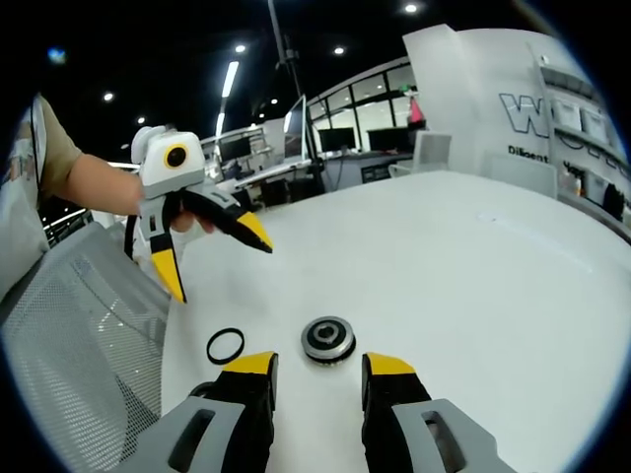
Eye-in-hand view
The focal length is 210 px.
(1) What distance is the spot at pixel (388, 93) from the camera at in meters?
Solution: approx. 2.462 meters
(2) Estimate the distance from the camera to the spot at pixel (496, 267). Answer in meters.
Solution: approx. 0.201 meters
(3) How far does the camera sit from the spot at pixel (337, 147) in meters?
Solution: approx. 2.292 meters
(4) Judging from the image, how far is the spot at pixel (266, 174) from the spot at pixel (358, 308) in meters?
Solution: approx. 0.551 meters
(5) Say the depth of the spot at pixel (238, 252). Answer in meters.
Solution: approx. 0.367 meters
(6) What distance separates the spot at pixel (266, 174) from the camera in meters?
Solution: approx. 0.616 meters
